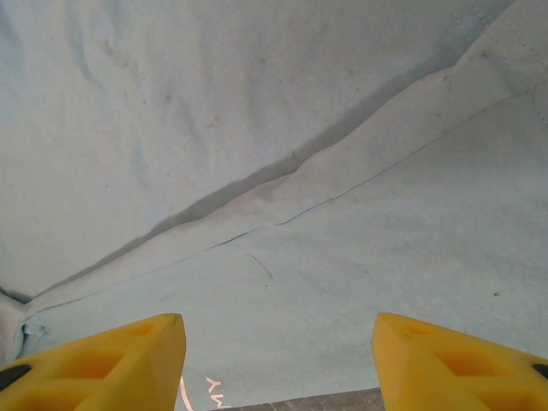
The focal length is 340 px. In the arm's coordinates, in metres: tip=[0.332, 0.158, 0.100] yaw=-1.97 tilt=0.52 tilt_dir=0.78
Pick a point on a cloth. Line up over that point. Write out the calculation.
Cloth: pixel (417, 217)
Where the gripper would land: (356, 235)
Gap right in the image ≈ 0.026 m
Gap up in the image ≈ 0.012 m
Image right, in the arm's axes = (cos(yaw), sin(yaw)) = (cos(-1.97), sin(-1.97)) = (-0.389, -0.921)
Image up, in the arm's axes = (-sin(yaw), cos(yaw)) = (0.921, -0.389)
Move = gap right · image right + gap up · image up = 0.026 · (-0.389, -0.921) + 0.012 · (0.921, -0.389) = (0.001, -0.029) m
New position = tip + move = (0.332, 0.158) + (0.001, -0.029) = (0.333, 0.129) m
Distance to move = √(0.001² + (-0.029)²) = 0.029 m
Lined up before the move (within 0.02 m)? 0.029 ≥ 0.02, so no
